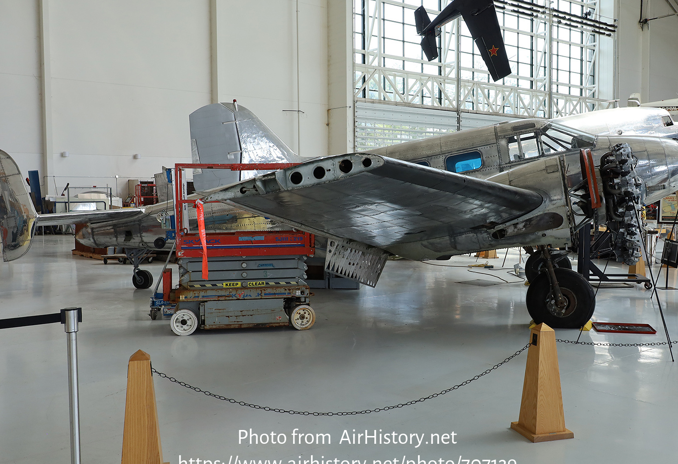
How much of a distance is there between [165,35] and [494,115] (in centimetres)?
1711

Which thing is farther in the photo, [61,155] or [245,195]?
[61,155]

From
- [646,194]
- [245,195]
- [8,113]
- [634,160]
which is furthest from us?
[8,113]

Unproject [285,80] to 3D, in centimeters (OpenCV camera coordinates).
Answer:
(-252, -707, 2224)

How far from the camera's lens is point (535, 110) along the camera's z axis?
2751cm

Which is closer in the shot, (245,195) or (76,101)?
(245,195)

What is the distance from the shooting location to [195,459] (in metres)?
2.96

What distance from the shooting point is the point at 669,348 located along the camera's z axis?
5321 millimetres

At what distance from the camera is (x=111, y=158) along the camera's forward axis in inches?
785

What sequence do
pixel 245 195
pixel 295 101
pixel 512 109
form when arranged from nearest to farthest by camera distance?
pixel 245 195 < pixel 295 101 < pixel 512 109

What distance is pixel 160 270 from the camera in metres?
13.3

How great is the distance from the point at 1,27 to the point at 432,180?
20.6 m

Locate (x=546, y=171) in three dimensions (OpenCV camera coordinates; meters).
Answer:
(2.48, -0.72, 5.62)

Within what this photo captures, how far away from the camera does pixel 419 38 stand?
24.6m

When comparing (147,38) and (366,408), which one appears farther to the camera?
(147,38)

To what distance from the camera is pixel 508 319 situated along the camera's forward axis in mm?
6953

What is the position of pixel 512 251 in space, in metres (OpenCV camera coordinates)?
(6.71, 0.74, 18.21)

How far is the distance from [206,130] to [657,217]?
472 inches

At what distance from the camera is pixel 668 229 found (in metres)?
17.3

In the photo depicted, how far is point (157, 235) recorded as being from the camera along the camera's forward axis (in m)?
9.42

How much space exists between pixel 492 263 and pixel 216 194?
11973 mm

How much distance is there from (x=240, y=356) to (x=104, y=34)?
18.7 metres

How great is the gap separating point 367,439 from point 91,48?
20.7 meters
